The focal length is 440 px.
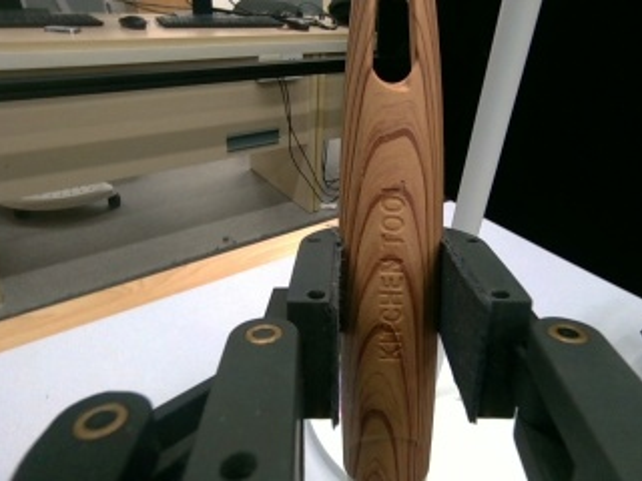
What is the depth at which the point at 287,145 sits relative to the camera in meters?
1.710

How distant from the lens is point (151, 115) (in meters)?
1.380

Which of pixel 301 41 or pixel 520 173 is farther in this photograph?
pixel 301 41

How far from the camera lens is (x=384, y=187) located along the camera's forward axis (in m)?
0.092

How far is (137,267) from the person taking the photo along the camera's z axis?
1547mm

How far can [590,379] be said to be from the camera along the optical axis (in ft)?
0.186

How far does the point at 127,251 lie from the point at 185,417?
5.595 feet

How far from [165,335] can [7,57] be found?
1006 millimetres

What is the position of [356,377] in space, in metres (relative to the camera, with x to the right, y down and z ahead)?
(0.008, 0.032, 0.100)

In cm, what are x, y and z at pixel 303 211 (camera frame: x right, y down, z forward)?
(-7.2, -12.9, 193.4)

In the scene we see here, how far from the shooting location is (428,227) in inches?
3.69

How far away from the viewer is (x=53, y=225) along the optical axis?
1749 mm

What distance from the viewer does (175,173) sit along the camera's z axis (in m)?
2.191

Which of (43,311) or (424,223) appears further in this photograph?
(43,311)

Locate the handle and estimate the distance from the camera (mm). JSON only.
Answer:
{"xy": [392, 201], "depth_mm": 92}

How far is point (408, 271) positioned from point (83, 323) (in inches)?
18.47

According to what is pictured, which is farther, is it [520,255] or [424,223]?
[520,255]

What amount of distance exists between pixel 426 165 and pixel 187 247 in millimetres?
1654
